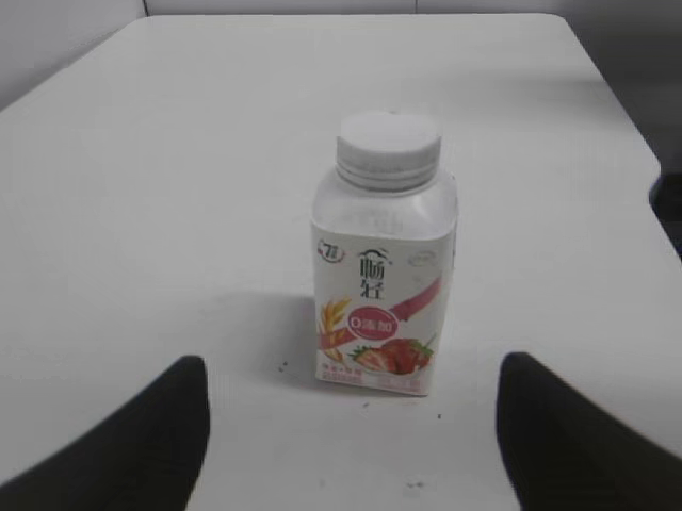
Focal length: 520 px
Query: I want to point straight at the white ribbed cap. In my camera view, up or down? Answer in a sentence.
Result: To point straight at the white ribbed cap, the robot's hand shifts in its camera picture up.
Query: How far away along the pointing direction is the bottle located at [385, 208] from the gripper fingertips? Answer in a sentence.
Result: In the pointing direction, the distance still to close between the jaws and the bottle is 3.1 inches.
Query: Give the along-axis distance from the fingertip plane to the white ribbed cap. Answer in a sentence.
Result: Measured along the approach axis, the fingertips are short of the white ribbed cap by 3.1 inches.
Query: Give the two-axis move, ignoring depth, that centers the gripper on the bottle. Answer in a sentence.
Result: Aiming the tool tip at the bottle without moving forward requires 0.5 inches to the right and 0.8 inches up.
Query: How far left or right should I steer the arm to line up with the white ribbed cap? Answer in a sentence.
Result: For the fingers to line up with the white ribbed cap, the hand should shift 0.5 inches to the right.
